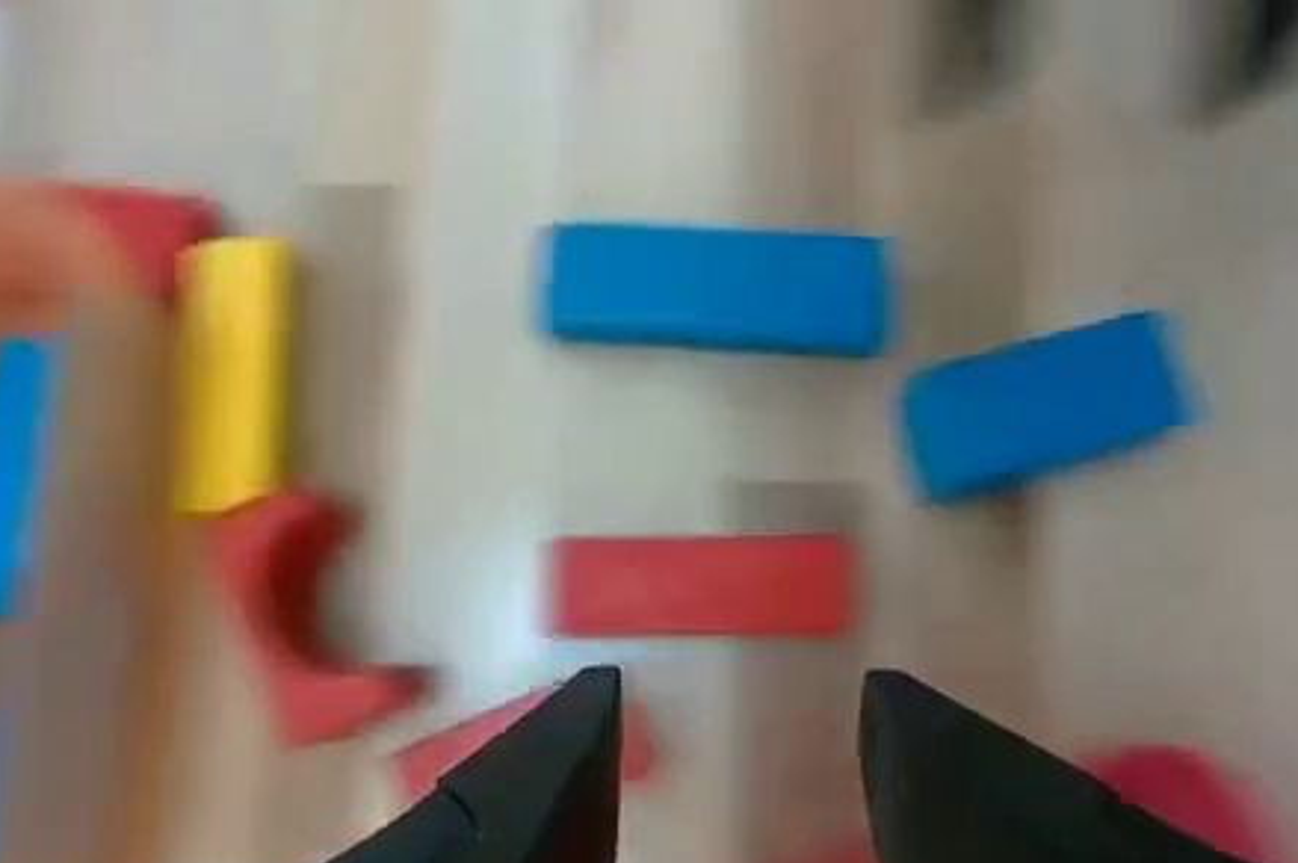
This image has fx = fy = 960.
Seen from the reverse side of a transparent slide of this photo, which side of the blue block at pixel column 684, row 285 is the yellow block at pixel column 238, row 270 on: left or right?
right
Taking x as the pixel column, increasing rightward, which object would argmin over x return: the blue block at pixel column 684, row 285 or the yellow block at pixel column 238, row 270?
the yellow block
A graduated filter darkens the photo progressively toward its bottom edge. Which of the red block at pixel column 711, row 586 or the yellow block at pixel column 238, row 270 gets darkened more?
the red block
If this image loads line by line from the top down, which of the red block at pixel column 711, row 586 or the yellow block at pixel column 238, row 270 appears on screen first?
the yellow block
